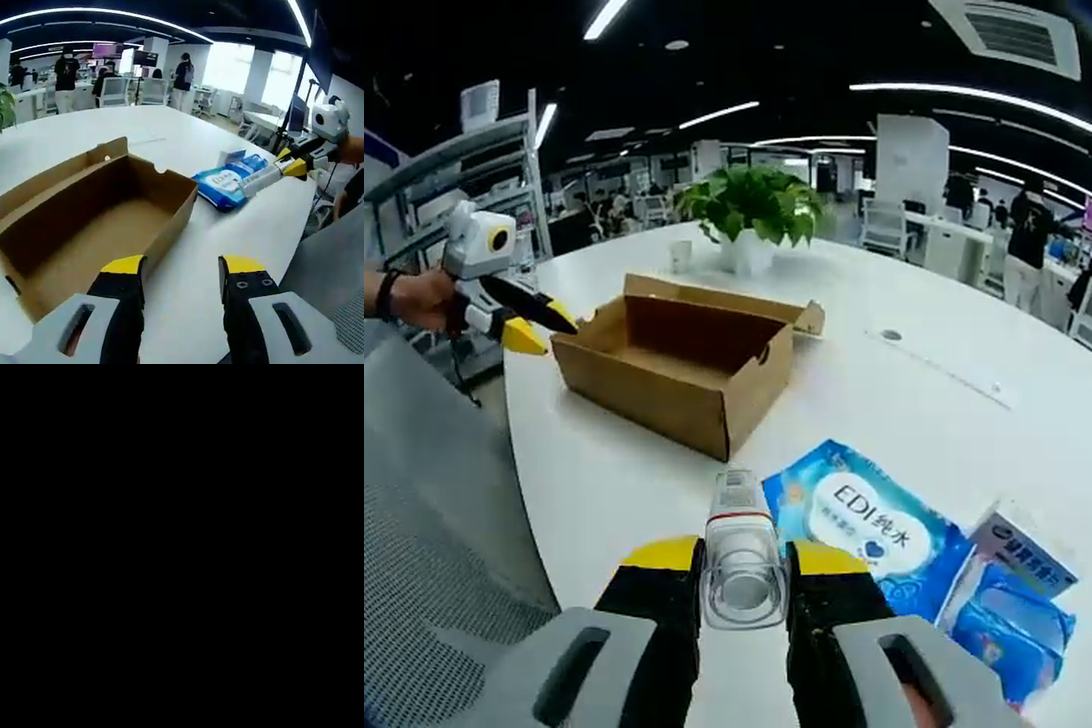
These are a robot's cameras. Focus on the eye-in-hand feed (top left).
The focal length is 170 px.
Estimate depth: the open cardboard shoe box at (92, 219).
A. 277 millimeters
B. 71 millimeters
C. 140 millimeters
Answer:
A.
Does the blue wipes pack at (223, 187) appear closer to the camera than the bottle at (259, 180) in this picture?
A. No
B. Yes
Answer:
A.
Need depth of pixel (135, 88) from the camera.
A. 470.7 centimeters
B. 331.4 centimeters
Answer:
B.
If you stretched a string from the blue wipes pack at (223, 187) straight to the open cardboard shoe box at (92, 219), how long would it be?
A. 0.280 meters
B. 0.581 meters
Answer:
A.
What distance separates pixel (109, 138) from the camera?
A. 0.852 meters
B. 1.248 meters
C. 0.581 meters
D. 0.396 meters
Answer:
C.
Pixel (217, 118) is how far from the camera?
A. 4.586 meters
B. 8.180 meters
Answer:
A.
